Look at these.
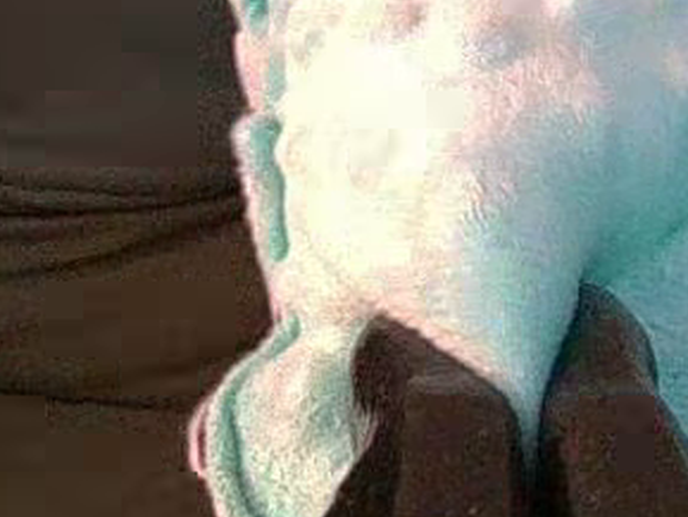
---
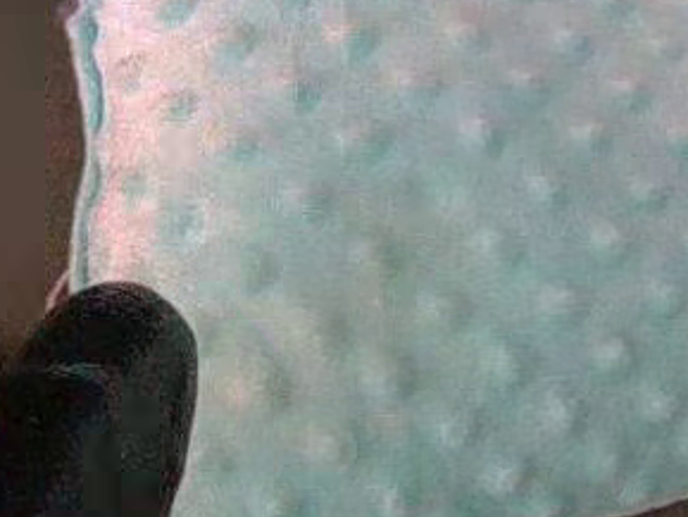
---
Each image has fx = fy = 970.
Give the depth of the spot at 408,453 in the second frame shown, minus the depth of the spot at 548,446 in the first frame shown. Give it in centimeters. 14.1 centimeters
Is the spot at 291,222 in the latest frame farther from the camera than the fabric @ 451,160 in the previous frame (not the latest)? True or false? true
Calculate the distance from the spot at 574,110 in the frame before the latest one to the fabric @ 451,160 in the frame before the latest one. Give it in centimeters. 1.8 centimeters
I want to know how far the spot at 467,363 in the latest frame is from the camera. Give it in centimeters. 21.3 centimeters
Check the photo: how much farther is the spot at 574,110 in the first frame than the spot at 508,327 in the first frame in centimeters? 2.2 centimeters
